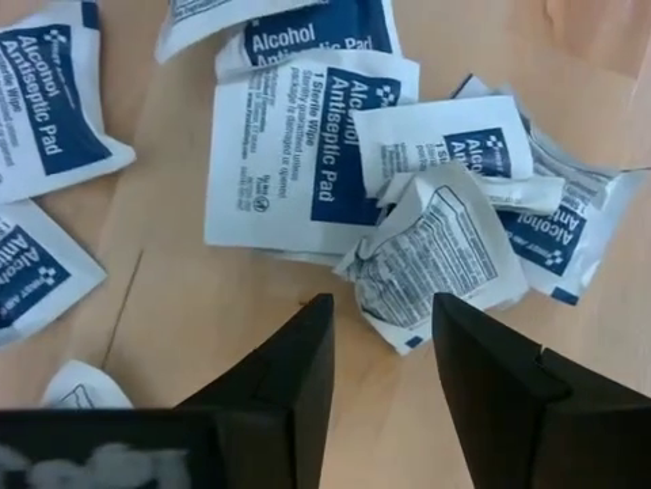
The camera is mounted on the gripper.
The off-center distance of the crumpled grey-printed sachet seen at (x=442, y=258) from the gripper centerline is 1.2 cm to the right.
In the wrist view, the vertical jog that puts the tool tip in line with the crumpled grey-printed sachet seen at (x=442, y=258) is 1.4 cm up.
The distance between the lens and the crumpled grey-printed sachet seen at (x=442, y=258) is 11.1 cm.
